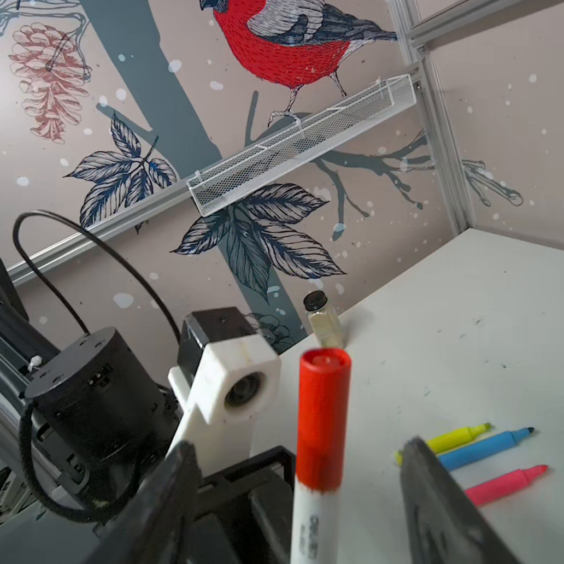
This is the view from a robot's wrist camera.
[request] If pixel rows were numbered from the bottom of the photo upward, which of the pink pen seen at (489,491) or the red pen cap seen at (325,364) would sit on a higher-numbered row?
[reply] The red pen cap.
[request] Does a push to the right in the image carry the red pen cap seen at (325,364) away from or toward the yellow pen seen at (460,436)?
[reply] Toward.
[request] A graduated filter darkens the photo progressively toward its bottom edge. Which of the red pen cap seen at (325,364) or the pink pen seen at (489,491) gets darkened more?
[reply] The pink pen.
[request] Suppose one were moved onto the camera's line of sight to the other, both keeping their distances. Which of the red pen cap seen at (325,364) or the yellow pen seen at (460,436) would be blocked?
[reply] The yellow pen.
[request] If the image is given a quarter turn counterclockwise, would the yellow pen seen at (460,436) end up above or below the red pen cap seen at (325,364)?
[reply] Above.
